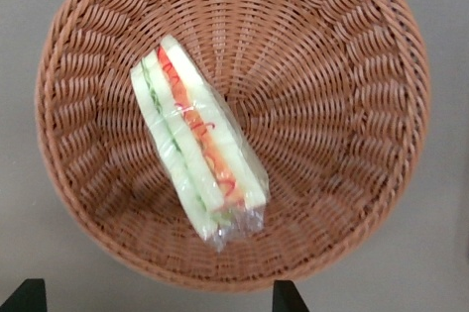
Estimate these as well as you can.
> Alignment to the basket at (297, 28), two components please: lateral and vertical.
Right by 97 millimetres and up by 133 millimetres.
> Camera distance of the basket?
303 millimetres.
